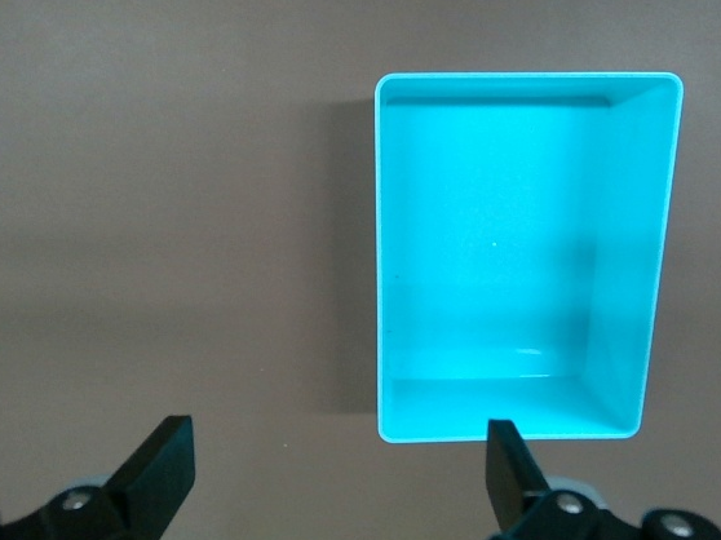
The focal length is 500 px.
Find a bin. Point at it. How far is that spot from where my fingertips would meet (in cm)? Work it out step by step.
Where the fingertips would meet: at (344, 430), depth: about 16.4 cm
Bin: at (393, 261), depth: about 51.2 cm
Forward = object depth - fingertip depth = 51.2 - 16.4 = 34.8 cm
Right of the fingertips: about 2.7 cm
Down from the fingertips: about -4.7 cm
Total distance = sqrt(forward^2 + right^2 + down^2) = sqrt(34.8^2 + 2.7^2 + (-4.7)^2) = 35.2 cm
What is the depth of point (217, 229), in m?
0.503
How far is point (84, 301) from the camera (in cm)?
51.8
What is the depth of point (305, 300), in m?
0.520
